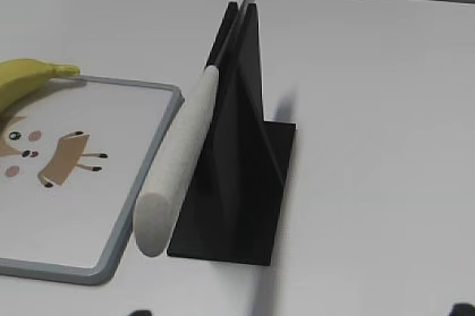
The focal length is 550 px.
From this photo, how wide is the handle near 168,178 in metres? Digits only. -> 0.019
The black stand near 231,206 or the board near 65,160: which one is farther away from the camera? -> board
